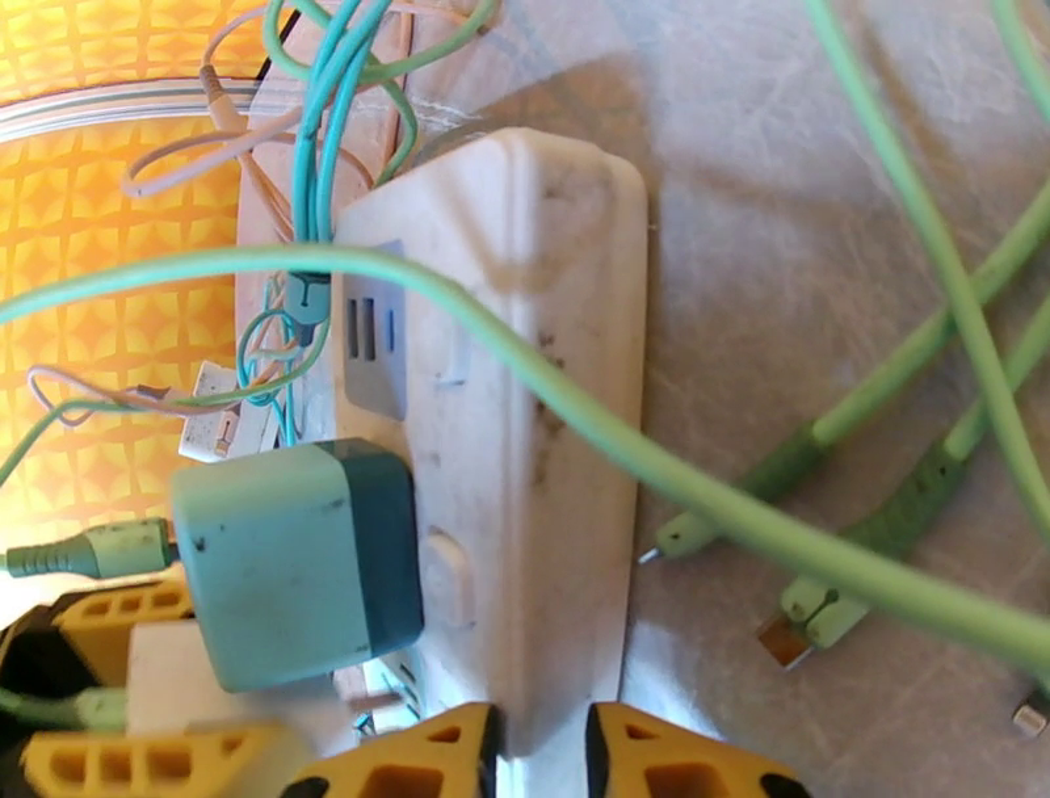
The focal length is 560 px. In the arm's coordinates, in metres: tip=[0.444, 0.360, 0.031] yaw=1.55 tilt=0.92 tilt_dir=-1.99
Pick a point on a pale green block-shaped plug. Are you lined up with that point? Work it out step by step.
Pale green block-shaped plug: pixel (295, 578)
Spot straight below the gripper: (555, 704)
Offset right in the picture ≈ -0.030 m
Offset up in the picture ≈ 0.023 m
Picture right, in the arm's axes = (cos(yaw), sin(yaw)) = (cos(1.55), sin(1.55)) = (0.021, 1.000)
Picture up, in the arm's axes = (-sin(yaw), cos(yaw)) = (-1.000, 0.021)
Move = offset right × picture right + offset up × picture up = -0.030 × (0.021, 1.000) + 0.023 × (-1.000, 0.021) = (-0.024, -0.030) m
New position = tip + move = (0.444, 0.360) + (-0.024, -0.030) = (0.420, 0.330) m
Distance to move = √((-0.024)² + (-0.030)²) = 0.038 m
Lined up (within 0.02 m)? 0.038 ≥ 0.02, so no
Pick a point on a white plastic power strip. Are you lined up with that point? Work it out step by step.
White plastic power strip: pixel (525, 328)
Spot straight below the gripper: (555, 704)
Offset right in the picture ≈ 0.005 m, ignoring height (the point only appears left of the landing spot because of the viewpoint)
Offset up in the picture ≈ 0.064 m
Picture right, in the arm's axes = (cos(yaw), sin(yaw)) = (cos(1.55), sin(1.55)) = (0.021, 1.000)
Picture up, in the arm's axes = (-sin(yaw), cos(yaw)) = (-1.000, 0.021)
Move = offset right × picture right + offset up × picture up = 0.005 × (0.021, 1.000) + 0.064 × (-1.000, 0.021) = (-0.064, 0.006) m
New position = tip + move = (0.444, 0.360) + (-0.064, 0.006) = (0.380, 0.366) m
Distance to move = √((-0.064)² + 0.006²) = 0.064 m
Lined up (within 0.02 m)? 0.064 ≥ 0.02, so no
